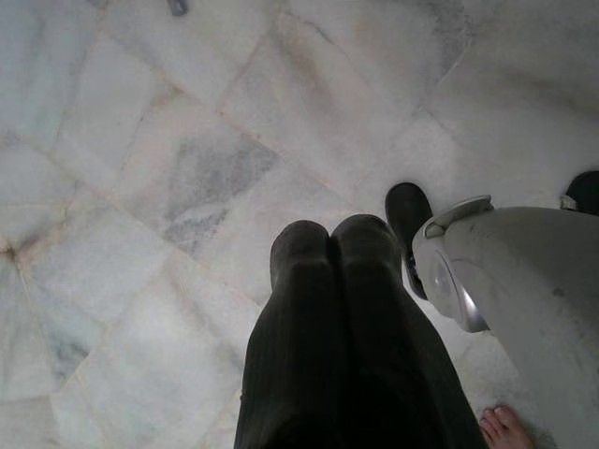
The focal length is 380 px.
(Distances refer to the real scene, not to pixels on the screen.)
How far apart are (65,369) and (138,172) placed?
44.5cm

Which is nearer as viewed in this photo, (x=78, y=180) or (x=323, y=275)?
(x=323, y=275)

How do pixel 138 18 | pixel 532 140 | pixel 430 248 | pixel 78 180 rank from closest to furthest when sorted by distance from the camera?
pixel 430 248 < pixel 532 140 < pixel 138 18 < pixel 78 180

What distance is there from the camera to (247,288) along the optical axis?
67.2 cm

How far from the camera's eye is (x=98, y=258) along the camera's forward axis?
2.358 feet

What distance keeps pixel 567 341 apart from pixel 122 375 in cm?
80.8

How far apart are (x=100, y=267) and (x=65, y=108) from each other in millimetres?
301

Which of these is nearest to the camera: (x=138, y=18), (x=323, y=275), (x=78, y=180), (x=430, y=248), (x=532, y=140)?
(x=323, y=275)

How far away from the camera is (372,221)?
0.101 m

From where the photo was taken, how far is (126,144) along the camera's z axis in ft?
2.218

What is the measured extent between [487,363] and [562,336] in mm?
573

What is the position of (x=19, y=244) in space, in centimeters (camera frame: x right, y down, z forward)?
(-56.3, 3.8, 74.8)

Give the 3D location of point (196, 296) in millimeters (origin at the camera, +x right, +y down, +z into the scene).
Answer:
(-194, 129, 692)

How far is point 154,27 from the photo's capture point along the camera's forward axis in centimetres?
63.8

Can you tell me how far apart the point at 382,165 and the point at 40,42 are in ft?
2.133

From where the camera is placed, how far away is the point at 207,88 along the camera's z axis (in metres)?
0.638

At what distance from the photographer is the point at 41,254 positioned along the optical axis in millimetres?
742

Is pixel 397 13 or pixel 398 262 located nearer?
pixel 398 262

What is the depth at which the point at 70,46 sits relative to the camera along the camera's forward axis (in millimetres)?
670

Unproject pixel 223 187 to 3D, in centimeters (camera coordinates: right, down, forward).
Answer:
(-13.7, -6.5, 65.6)

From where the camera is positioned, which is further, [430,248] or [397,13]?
[397,13]

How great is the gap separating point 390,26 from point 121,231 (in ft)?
1.915

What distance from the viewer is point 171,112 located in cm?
65.4
